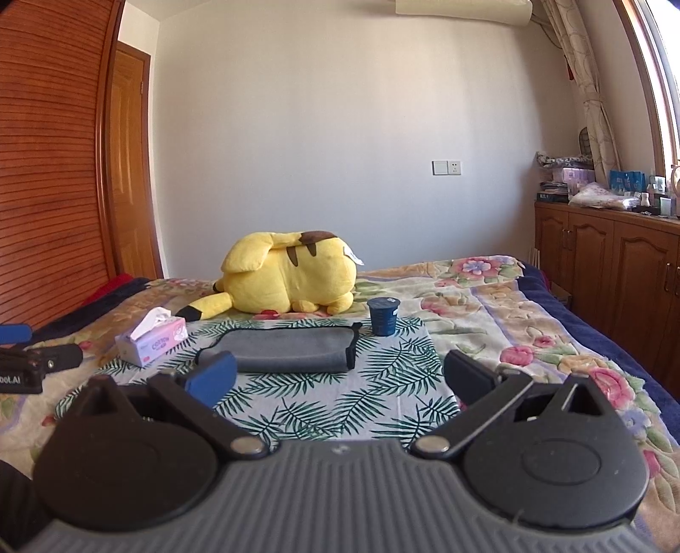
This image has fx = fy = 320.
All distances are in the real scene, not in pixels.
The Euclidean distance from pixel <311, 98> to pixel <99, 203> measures 51.0 inches.
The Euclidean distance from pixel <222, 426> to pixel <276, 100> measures 77.1 inches.
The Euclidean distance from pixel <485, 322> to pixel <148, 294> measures 40.9 inches.
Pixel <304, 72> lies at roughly 62.1 inches from the camera.
